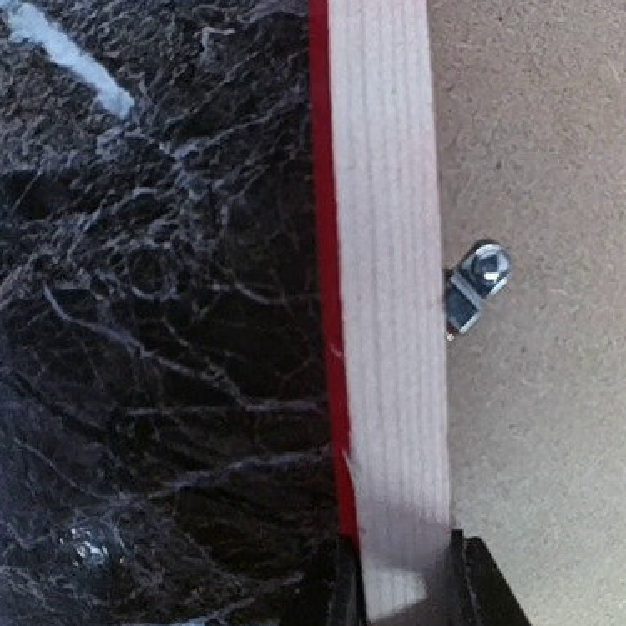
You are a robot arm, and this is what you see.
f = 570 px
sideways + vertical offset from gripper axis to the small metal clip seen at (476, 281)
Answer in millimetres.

It's 12 millimetres to the right and 46 millimetres up.

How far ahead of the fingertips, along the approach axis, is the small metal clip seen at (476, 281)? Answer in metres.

Around 0.022 metres to go.

